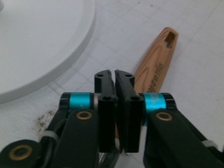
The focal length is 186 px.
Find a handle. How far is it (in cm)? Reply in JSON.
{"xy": [158, 61], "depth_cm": 14.6}
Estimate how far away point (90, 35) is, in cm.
18.0
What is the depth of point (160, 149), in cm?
5.8
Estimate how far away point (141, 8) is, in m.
0.205
